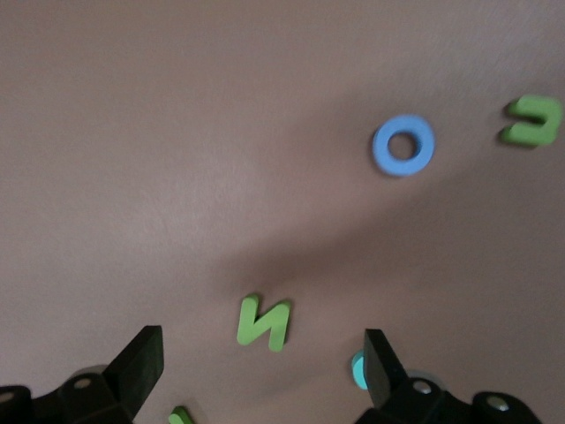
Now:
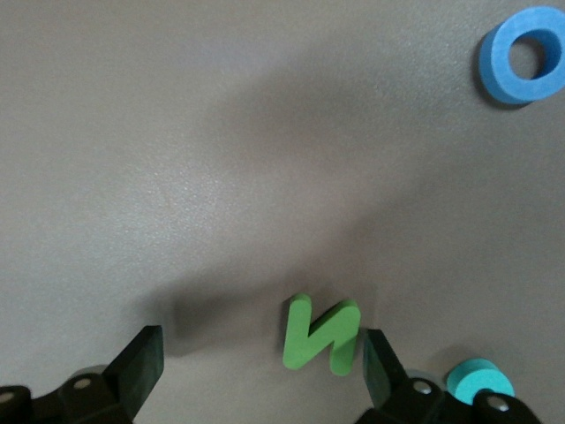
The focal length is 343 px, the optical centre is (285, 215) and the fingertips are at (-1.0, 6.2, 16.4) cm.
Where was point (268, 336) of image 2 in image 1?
[227, 322]
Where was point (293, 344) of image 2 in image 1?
[243, 327]
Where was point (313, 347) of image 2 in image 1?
[257, 331]
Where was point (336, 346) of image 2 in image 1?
[273, 331]
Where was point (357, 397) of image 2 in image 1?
[287, 368]
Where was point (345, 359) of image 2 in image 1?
[279, 340]
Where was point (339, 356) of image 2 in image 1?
[275, 338]
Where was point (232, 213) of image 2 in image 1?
[208, 238]
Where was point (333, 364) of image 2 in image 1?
[270, 343]
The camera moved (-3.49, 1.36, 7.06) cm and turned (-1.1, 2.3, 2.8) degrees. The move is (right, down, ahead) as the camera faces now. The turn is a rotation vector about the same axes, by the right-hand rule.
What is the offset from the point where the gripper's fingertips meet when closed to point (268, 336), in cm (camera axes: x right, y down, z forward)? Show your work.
Same point in image 1: (227, 322)
Lens distortion: small
Without the rotation = (227, 322) rotated by (1.1, -2.3, -2.8) degrees = (218, 319)
Shift in x = 218 − 268 = -50 px
Pixels from centre = 218 − 285 = -67 px
Depth = (focal length × move right − pixels from centre × move ahead) ÷ shift = (343 × (-3.49) − (-67) × 7.06) ÷ (-50) = (-1197.07 − (-473.02)) ÷ (-50) = -724.05 ÷ (-50) = 14.5 cm
Right of the camera = (x − centre x) × depth ÷ focal length = (268 − 285) × 14.5 ÷ 343 = -0.7 cm
Down from the camera = (y − centre y) × depth ÷ focal length = (336 − 215) × 14.5 ÷ 343 = 5.1 cm
Offset = (right, down, depth) − fingertips = (-0.7, 5.1, 14.5) − (-1.0, 6.2, 16.4) = (0.3, -1.1, -1.9) cm
Between the fingers? maybe
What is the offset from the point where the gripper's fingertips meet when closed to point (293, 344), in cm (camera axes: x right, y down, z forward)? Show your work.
Same point in image 1: (243, 327)
Lens distortion: small
Without the rotation = (243, 327) rotated by (1.1, -2.3, -2.8) degrees = (235, 323)
Shift in x = 235 − 293 = -58 px
Pixels from centre = 235 − 285 = -50 px
Depth = (focal length × move right − pixels from centre × move ahead) ÷ shift = (343 × (-3.49) − (-50) × 7.06) ÷ (-58) = (-1197.07 − (-353)) ÷ (-58) = -844.07 ÷ (-58) = 14.6 cm
Right of the camera = (x − centre x) × depth ÷ focal length = (293 − 285) × 14.6 ÷ 343 = 0.3 cm
Down from the camera = (y − centre y) × depth ÷ focal length = (344 − 215) × 14.6 ÷ 343 = 5.5 cm
Offset = (right, down, depth) − fingertips = (0.3, 5.5, 14.6) − (-1.0, 6.2, 16.4) = (1.3, -0.7, -1.8) cm
Between the fingers? yes
